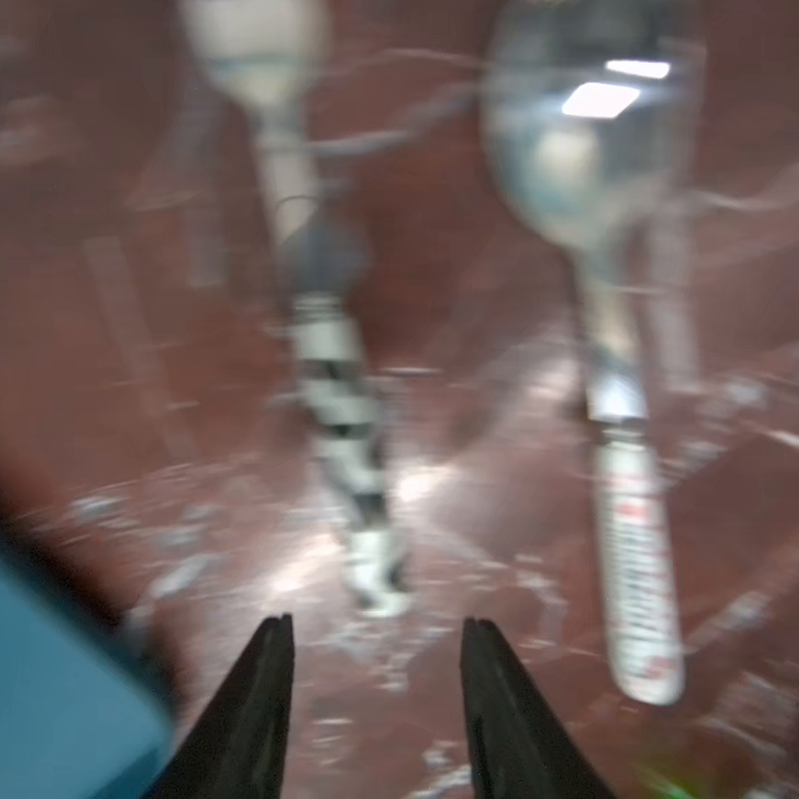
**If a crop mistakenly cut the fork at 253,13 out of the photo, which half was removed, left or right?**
left

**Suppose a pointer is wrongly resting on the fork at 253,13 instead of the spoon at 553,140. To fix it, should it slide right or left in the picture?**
right

